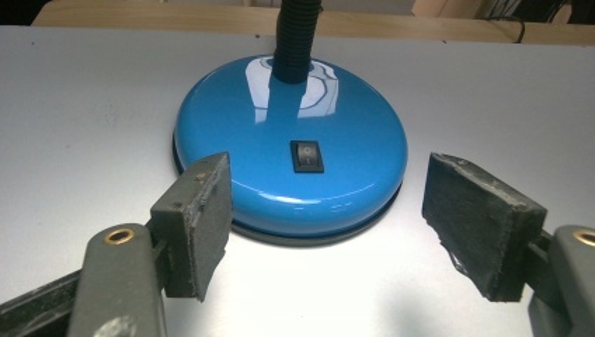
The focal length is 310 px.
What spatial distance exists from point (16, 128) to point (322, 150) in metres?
0.176

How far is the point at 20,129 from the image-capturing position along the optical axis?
0.568 feet

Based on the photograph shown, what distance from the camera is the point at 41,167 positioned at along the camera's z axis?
0.159m

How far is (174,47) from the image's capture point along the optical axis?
9.80 inches

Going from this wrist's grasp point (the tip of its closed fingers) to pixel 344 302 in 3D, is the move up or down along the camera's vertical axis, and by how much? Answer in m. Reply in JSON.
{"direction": "down", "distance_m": 0.059}

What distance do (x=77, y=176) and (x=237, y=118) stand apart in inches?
3.50

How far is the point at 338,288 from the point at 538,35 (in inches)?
19.23

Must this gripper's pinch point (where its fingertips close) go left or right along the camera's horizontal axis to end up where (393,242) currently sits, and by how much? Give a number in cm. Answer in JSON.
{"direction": "right", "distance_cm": 4.1}

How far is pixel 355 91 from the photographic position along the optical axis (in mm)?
202

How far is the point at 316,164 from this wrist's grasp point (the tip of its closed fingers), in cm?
4.5

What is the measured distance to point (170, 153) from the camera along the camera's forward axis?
0.178 m

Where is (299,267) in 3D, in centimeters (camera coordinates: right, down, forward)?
(0.1, 4.7, 14.5)

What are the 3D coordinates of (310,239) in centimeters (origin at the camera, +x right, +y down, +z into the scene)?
(0.7, 3.6, 15.4)

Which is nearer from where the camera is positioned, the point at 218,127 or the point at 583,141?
the point at 218,127

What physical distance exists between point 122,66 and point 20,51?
7.1 centimetres

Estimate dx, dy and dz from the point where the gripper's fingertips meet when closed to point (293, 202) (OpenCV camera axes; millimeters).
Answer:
(-12, 14, 33)

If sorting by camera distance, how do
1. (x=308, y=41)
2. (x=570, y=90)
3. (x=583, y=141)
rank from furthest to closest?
(x=570, y=90)
(x=583, y=141)
(x=308, y=41)

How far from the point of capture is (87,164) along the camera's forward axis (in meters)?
0.165

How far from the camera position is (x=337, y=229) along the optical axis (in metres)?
0.153

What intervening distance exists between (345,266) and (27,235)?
5.80 inches

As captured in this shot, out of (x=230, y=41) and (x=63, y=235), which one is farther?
(x=230, y=41)

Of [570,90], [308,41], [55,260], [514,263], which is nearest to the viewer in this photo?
[514,263]

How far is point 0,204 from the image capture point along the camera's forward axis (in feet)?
0.472

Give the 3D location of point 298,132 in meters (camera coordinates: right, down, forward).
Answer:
(0.000, -0.020, 0.170)

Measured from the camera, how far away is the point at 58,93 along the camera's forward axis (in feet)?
0.644

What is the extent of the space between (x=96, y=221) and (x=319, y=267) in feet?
0.359

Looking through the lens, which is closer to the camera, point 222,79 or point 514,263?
point 514,263
